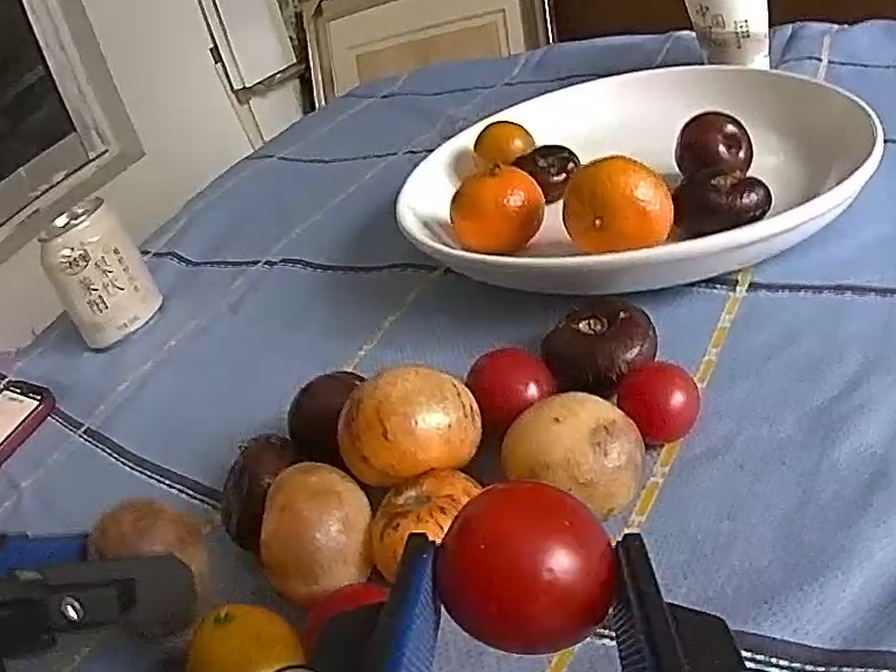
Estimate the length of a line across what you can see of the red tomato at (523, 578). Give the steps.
Physical size ≈ 2.9 cm
Opposite edges: (490, 646), (567, 492)
Size in pixels = √((567 - 490)² + (646 - 492)²) = 172 px
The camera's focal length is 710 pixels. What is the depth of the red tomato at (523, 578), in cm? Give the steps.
Distance = focal length × physical size / size in pixels = 710 × 2.9 / 172 = 12.0 cm
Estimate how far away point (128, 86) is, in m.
1.254
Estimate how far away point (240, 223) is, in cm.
52.3
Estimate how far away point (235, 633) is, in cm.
16.9
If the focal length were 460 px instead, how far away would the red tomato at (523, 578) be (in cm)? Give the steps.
Distance = focal length × physical size / size in pixels = 460 × 2.9 / 172 = 7.8 cm
